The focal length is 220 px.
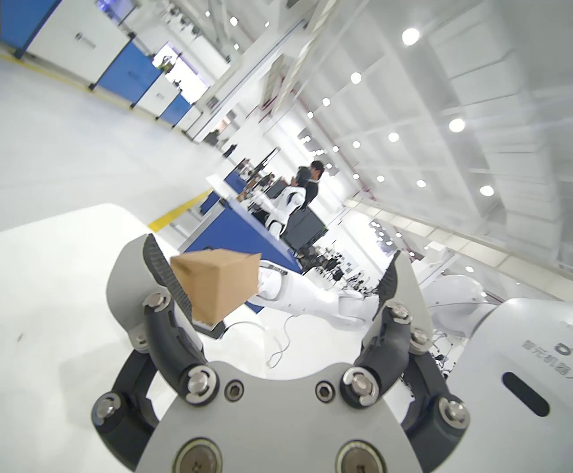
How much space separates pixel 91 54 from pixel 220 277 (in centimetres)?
444.6

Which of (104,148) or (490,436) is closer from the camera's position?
(490,436)

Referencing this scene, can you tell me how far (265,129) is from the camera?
6.37 metres

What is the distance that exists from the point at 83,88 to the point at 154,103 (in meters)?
1.64

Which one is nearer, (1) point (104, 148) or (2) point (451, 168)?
(1) point (104, 148)

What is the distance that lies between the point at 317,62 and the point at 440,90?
3107 mm

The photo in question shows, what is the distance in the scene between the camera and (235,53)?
5.55 metres

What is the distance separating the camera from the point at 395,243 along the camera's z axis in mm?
6321

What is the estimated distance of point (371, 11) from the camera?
125.79 inches

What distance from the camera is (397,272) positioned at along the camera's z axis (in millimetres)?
100

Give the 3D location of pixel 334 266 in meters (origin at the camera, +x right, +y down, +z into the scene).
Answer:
(1.538, 0.669, 5.982)

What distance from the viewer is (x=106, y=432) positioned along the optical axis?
2.24 inches

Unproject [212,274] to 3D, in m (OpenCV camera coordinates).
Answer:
(-0.084, 0.040, 0.270)

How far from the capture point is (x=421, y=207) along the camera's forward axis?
5.64m

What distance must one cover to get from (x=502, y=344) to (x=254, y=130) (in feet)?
23.19

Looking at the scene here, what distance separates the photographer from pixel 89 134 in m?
2.25

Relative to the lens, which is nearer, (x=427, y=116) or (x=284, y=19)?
(x=427, y=116)
